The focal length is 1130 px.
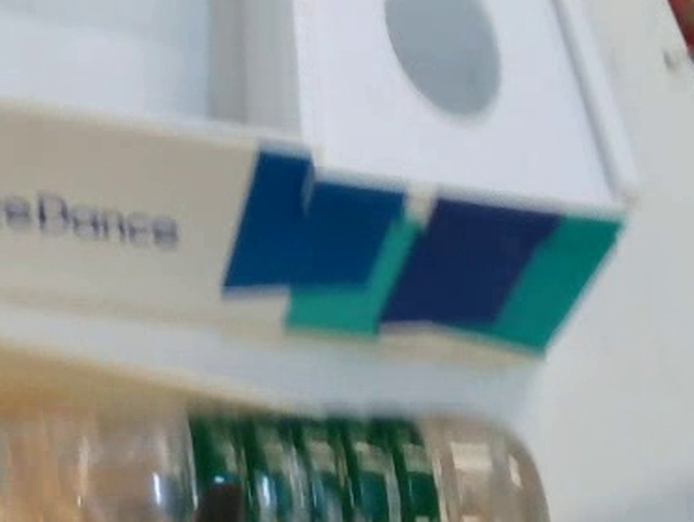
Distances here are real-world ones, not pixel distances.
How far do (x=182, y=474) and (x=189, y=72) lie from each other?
0.226m

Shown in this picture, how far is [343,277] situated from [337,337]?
3.1cm

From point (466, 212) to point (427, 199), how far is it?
0.53 inches

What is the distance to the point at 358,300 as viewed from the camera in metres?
0.367

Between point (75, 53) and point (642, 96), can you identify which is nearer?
point (75, 53)

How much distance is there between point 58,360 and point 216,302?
64mm

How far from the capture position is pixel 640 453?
38.2 cm

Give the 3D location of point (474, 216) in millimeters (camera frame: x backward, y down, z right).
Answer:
(-339, -13, 38)

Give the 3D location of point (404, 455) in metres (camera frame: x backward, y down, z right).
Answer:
(-0.287, 0.050, 0.015)

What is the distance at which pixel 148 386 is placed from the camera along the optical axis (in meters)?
0.322

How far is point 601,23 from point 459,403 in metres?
0.256

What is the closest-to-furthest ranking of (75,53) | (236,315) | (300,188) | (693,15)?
(300,188) < (236,315) < (75,53) < (693,15)

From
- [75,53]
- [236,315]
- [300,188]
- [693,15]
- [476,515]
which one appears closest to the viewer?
[476,515]

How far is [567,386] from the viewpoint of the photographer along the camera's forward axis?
0.394m

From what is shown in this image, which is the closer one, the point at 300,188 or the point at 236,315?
the point at 300,188

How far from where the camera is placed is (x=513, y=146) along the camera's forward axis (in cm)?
35.4

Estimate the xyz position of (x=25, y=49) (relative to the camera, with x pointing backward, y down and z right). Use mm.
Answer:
(-438, -82, -124)

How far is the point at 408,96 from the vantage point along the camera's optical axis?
14.12 inches

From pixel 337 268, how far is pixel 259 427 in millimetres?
84

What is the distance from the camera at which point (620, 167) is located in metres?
0.353

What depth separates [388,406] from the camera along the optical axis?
36.8 cm

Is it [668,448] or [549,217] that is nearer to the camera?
[549,217]

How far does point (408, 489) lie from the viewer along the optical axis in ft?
0.919
